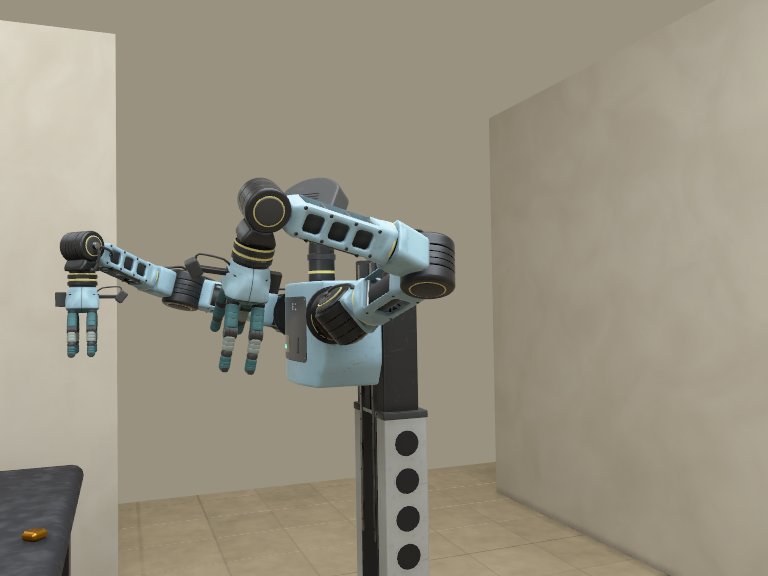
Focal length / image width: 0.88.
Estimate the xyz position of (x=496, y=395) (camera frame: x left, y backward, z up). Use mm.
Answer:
(-687, -4155, -656)

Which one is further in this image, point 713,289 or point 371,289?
point 713,289

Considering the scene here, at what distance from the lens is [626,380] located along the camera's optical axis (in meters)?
3.086

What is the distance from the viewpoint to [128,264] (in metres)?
1.561

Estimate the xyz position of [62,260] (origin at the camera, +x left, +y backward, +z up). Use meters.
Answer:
(1.295, -2.743, 0.111)

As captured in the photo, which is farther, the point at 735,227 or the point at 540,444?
the point at 540,444

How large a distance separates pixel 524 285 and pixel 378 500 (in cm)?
250.2

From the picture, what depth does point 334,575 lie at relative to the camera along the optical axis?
9.540 feet

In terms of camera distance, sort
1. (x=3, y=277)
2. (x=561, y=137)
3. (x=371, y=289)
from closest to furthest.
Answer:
(x=371, y=289), (x=3, y=277), (x=561, y=137)

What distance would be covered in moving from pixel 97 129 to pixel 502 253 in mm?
2324

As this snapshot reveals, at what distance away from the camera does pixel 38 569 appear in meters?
1.073

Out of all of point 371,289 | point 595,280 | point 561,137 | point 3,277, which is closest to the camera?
point 371,289

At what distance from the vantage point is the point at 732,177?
2546mm

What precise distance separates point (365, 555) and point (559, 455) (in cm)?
217.0

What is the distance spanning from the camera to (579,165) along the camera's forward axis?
3.393 metres

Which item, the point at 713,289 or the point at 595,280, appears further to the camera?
the point at 595,280

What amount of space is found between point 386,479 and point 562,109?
2.591 metres

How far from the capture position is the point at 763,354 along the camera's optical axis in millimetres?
2427

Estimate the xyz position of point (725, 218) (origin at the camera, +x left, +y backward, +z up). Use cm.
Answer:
(-129.2, -257.7, 26.3)

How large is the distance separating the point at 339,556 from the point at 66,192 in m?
1.983

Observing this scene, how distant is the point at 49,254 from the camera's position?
272.7 centimetres

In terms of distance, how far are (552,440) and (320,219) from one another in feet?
9.692

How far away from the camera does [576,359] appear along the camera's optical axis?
11.233 feet
